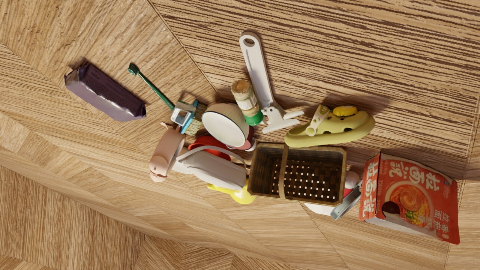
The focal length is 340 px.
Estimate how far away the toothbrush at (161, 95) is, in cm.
84.0
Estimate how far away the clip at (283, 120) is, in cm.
74.8
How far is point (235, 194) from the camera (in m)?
1.136
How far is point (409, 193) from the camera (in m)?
0.769
